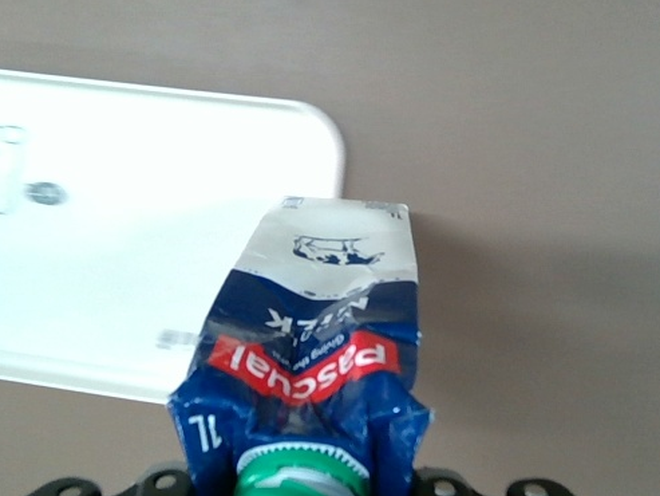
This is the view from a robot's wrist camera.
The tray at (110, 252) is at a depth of 369 mm.
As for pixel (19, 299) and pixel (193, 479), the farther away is pixel (19, 299).
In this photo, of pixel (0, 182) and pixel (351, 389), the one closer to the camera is pixel (351, 389).
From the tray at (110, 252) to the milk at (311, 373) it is 290 mm.
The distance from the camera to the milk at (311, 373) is 122 mm.
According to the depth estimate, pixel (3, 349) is 396 mm from the camera.
